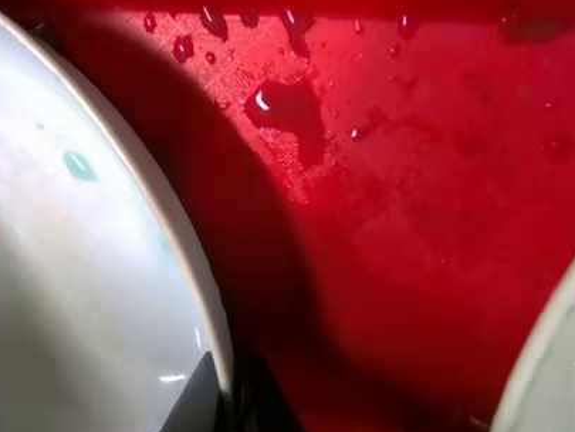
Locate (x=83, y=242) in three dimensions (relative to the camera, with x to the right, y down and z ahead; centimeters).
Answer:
(-4.8, 0.6, 10.4)

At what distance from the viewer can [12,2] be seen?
3.75 inches

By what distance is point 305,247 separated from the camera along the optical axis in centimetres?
8.9

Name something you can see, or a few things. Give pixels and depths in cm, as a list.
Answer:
- tray floor [423, 162]: 7.9 cm

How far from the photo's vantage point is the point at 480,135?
0.076 meters

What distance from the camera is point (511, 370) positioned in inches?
3.25

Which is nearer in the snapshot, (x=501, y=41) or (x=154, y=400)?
(x=501, y=41)

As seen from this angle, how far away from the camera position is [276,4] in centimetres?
7.9

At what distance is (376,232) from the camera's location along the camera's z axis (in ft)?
0.278

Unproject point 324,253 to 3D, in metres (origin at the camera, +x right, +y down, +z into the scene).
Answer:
(0.007, 0.007, 0.088)

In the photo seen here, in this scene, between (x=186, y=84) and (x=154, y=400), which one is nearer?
(x=186, y=84)

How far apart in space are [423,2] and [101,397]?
0.369 feet

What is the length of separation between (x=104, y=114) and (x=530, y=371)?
8.7 centimetres

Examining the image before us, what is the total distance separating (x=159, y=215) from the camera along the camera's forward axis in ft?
0.291

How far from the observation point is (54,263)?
0.354ft

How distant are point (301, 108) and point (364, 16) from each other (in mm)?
18

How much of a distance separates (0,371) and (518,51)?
0.470ft
